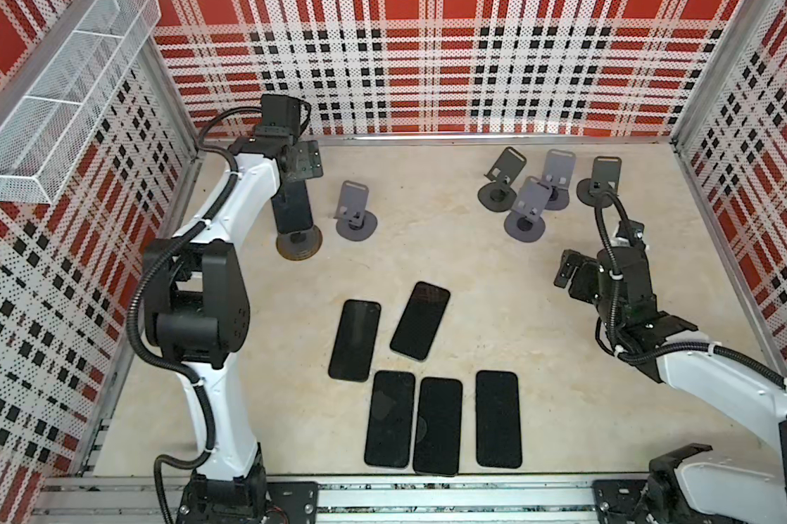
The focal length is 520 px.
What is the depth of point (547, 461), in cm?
79.5
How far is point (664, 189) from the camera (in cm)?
113.1
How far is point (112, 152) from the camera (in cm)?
96.7
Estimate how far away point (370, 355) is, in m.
0.895
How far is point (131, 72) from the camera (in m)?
1.040
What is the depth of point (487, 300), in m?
0.973
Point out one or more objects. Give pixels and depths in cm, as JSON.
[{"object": "white wire mesh basket", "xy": [45, 136], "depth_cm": 71.7}]
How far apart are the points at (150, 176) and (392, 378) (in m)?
0.668
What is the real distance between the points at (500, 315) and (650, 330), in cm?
33.9
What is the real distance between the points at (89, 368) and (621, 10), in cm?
118.5
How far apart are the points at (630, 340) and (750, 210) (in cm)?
56.2
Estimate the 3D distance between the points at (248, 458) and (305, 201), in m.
0.462
